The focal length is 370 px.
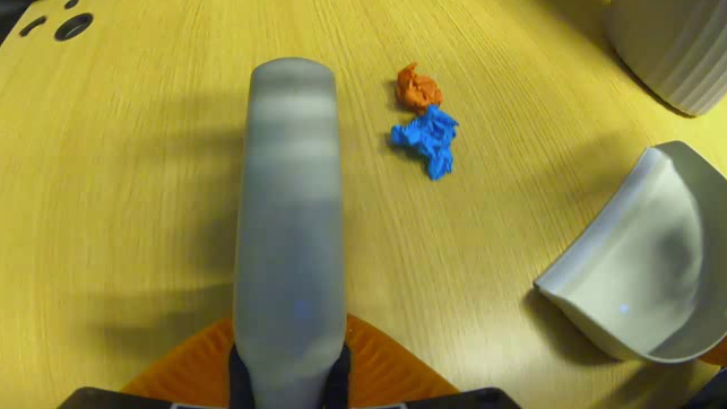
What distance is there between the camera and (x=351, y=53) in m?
0.257

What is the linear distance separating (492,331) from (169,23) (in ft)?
1.243

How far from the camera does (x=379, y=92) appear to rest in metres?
0.245

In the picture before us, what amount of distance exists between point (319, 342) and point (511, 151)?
0.644 ft

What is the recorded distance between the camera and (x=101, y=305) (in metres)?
0.168

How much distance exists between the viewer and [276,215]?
11.3cm

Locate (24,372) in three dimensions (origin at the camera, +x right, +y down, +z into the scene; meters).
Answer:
(-0.208, 0.145, 0.135)

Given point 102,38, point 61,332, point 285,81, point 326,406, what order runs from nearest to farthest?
point 326,406, point 285,81, point 61,332, point 102,38

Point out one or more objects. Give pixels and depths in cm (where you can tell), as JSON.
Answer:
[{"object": "blue scrap", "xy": [426, 141], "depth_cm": 21.7}, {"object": "garbage bin", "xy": [692, 11]}, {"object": "broom", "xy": [291, 192], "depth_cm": 11.5}, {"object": "orange scrap", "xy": [417, 86], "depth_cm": 22.7}, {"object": "desk", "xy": [104, 192], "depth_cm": 19.4}]

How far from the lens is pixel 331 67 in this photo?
0.250 m

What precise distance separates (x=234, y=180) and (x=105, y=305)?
0.399 feet

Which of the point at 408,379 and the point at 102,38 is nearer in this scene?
the point at 408,379

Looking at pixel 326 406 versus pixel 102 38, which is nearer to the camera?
pixel 326 406

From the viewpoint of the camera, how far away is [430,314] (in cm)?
19.2

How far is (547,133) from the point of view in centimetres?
24.6

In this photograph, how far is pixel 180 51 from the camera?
246 mm

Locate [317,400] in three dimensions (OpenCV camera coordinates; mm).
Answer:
(-10, 70, 97)

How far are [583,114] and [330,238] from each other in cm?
26.2
